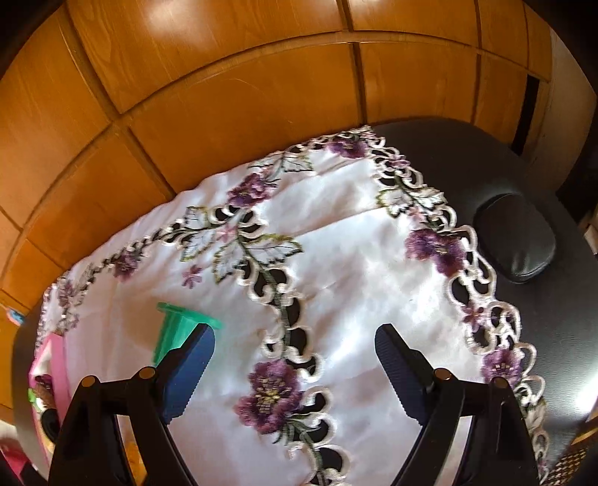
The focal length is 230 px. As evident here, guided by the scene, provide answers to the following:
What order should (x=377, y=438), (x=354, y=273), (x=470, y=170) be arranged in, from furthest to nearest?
(x=470, y=170)
(x=354, y=273)
(x=377, y=438)

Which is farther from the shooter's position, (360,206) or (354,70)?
(354,70)

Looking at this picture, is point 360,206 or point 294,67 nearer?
point 360,206

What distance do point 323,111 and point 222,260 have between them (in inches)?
11.62

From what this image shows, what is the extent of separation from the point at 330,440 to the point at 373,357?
0.069m

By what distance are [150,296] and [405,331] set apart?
0.258 metres

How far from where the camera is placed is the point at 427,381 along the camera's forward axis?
2.50 inches

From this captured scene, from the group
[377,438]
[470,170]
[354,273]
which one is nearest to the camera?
[377,438]

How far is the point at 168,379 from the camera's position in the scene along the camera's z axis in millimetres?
67

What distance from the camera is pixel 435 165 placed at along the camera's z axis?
23.4 cm

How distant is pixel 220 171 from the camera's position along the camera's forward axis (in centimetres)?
36.1

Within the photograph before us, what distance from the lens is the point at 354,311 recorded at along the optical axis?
0.170 meters

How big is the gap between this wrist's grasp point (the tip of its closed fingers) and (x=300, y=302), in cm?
5.6

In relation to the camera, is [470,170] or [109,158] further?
[109,158]

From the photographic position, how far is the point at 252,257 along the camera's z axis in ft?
0.722

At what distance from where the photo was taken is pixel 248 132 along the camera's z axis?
1.054ft

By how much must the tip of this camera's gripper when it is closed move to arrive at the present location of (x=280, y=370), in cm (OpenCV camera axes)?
(-1.1, 4.5, 3.0)

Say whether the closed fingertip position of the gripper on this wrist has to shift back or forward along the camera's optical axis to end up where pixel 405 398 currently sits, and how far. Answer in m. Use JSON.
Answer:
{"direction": "back", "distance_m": 0.059}

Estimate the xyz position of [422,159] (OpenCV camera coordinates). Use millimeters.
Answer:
(167, -132, 243)

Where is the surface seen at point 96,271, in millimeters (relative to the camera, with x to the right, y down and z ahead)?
(-329, 16, 277)

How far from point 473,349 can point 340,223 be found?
166 millimetres

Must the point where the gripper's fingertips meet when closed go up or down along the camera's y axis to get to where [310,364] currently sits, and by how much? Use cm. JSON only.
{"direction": "down", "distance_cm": 3.9}

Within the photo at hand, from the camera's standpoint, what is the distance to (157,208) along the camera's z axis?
320 mm

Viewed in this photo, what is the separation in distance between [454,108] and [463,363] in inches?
21.81

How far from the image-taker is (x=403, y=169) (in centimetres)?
23.9

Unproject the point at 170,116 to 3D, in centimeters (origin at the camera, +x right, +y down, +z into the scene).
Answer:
(-18.2, -21.4, 25.2)

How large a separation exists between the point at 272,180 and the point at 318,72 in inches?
8.01
